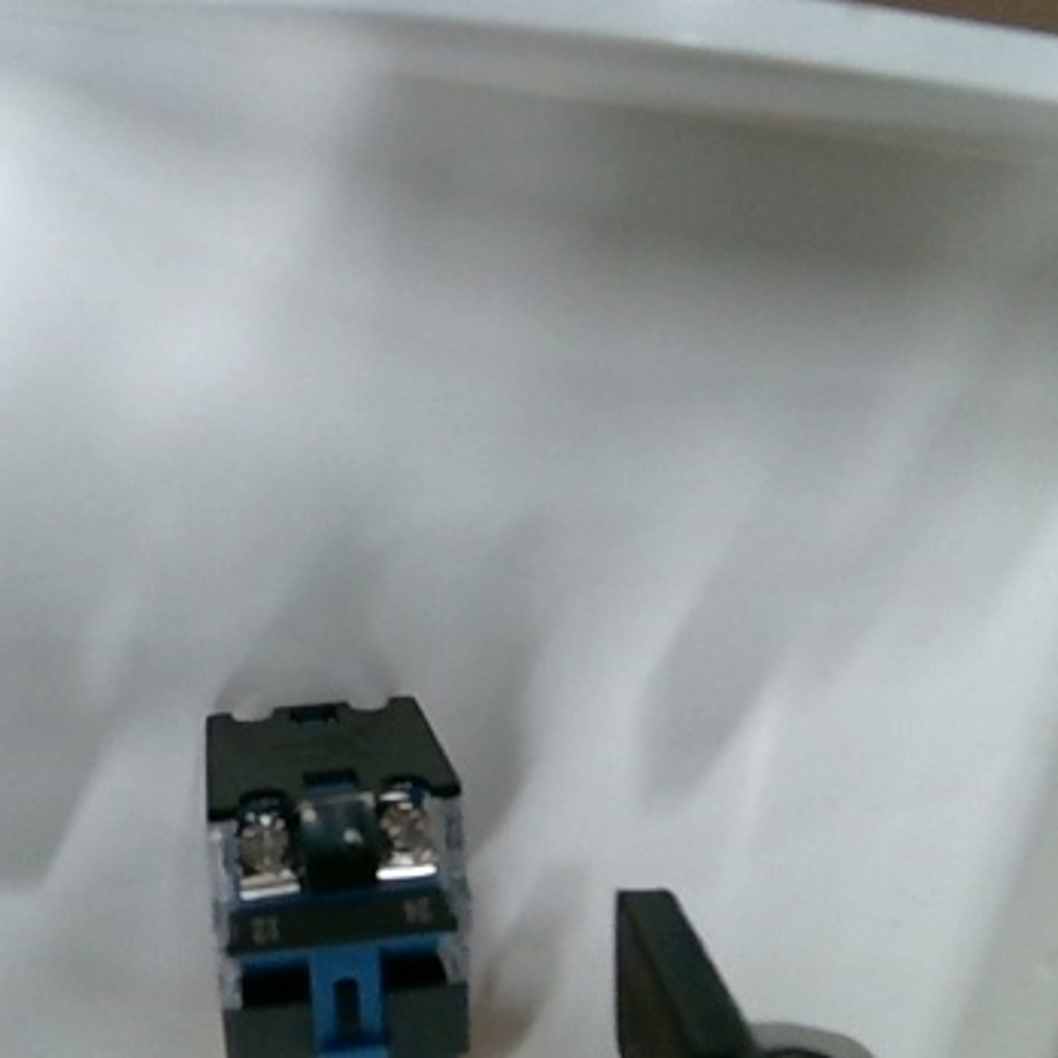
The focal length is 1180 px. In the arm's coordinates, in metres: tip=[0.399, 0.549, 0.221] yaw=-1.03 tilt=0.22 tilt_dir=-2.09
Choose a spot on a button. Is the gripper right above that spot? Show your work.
Button: pixel (334, 932)
Where the gripper would land: (281, 919)
Gap right in the image ≈ 0.006 m
Gap up in the image ≈ 0.015 m
Image right, in the arm's axes = (cos(yaw), sin(yaw)) = (cos(-1.03), sin(-1.03)) = (0.515, -0.857)
Image up, in the arm's axes = (-sin(yaw), cos(yaw)) = (0.857, 0.515)
Move = gap right · image right + gap up · image up = 0.006 · (0.515, -0.857) + 0.015 · (0.857, 0.515) = (0.016, 0.003) m
New position = tip + move = (0.399, 0.549) + (0.016, 0.003) = (0.415, 0.552) m
Distance to move = √(0.016² + 0.003²) = 0.016 m
Lined up (within 0.02 m)? 0.016 < 0.02, so yes
